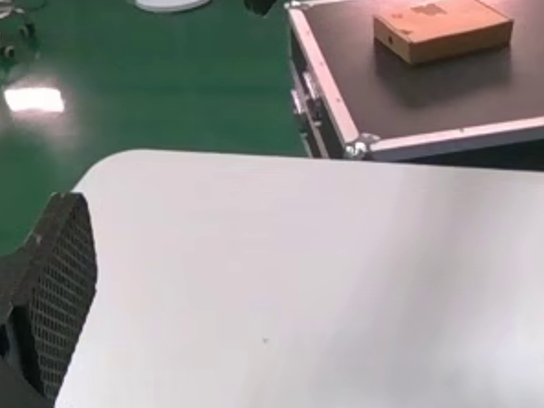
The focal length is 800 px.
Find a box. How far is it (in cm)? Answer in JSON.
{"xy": [431, 32], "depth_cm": 161.4}
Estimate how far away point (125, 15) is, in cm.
327.2
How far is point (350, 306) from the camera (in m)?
0.636
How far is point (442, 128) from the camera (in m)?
1.372
